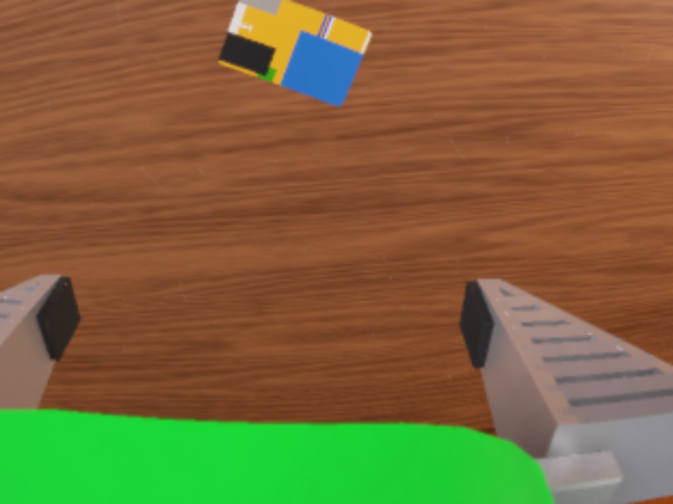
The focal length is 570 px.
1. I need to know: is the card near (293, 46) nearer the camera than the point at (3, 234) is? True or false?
True.
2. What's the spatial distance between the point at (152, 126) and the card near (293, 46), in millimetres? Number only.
111
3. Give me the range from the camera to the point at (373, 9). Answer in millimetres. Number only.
334
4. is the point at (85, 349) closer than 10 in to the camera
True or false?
False.
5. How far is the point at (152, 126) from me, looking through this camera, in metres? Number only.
0.37
